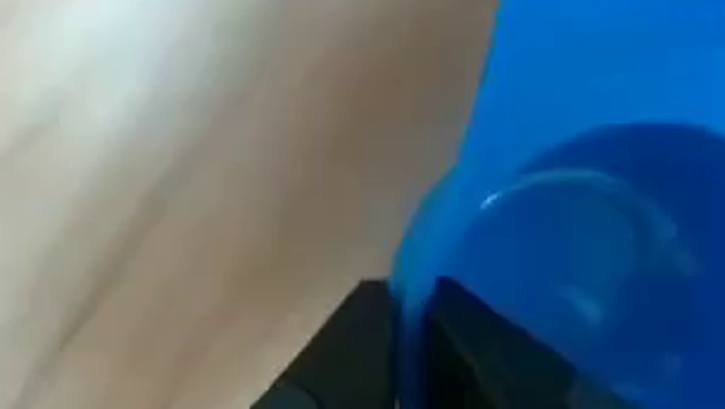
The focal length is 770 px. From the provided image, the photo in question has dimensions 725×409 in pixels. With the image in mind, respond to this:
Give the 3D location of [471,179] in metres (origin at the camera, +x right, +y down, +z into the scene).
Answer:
(0.015, -0.003, 0.105)

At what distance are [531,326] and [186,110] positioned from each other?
0.066 m

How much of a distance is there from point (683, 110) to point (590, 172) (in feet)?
0.061

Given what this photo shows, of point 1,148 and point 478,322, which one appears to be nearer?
point 478,322

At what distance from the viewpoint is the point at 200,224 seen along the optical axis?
0.416ft

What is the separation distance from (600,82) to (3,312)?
100mm

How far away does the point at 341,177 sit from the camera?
128 mm

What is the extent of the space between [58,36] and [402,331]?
0.072 metres

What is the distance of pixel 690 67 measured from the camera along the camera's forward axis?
0.359 feet

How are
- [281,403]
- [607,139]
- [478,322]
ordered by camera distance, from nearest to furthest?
[281,403]
[478,322]
[607,139]

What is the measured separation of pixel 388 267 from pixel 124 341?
46 millimetres

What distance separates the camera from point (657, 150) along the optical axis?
0.117 meters

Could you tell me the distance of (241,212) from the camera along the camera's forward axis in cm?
12.7

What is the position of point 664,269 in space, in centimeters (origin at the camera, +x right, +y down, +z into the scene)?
(4.9, 1.1, 12.8)

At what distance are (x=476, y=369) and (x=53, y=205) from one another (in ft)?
0.259

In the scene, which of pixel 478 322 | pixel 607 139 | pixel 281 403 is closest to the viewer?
pixel 281 403

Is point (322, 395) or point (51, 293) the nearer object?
point (322, 395)

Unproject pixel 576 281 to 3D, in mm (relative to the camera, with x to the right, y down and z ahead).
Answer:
(35, 13, 127)

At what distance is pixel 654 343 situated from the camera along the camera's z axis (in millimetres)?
127

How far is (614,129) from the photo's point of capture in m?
0.111

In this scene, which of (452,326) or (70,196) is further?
(70,196)

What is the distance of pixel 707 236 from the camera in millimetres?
125

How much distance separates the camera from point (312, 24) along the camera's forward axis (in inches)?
4.87
